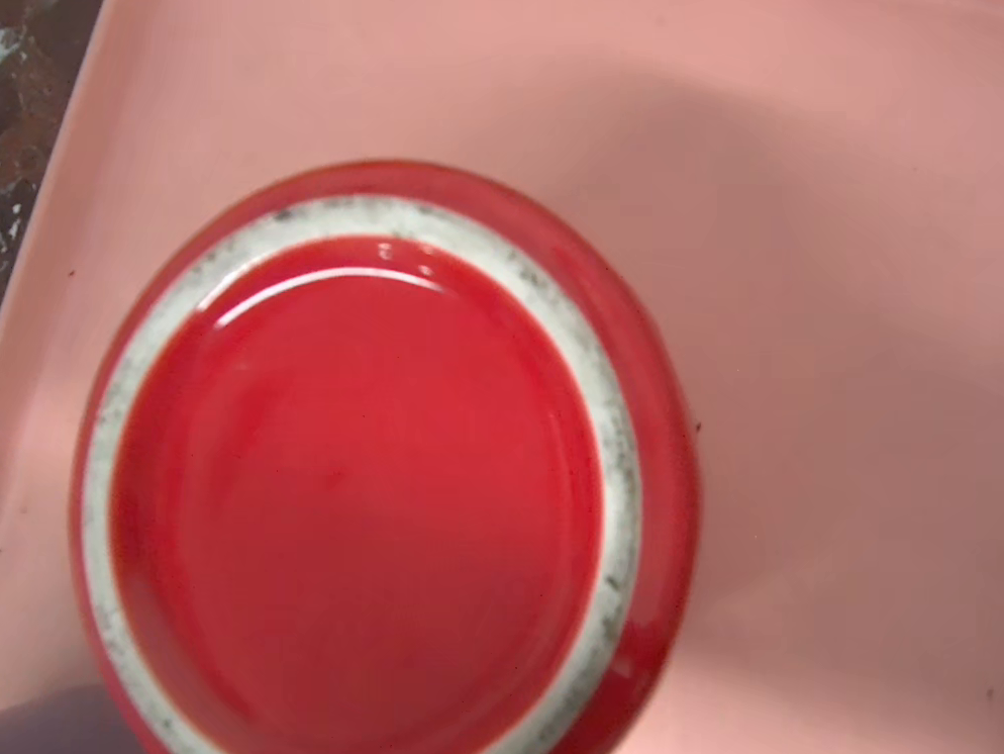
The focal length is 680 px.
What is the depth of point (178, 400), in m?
0.087
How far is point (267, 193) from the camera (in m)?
0.085
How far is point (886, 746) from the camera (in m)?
0.149
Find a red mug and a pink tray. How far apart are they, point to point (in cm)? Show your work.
Red mug: pixel (382, 499), depth ≈ 8.6 cm
Pink tray: pixel (921, 154), depth ≈ 15.4 cm
Gap across the image ≈ 12.4 cm
Depth gap = 15.4 − 8.6 = 6.8 cm
Total distance = √(gap across the image² + depth gap²) = √(12.4² + 6.8²) = 14.1 cm
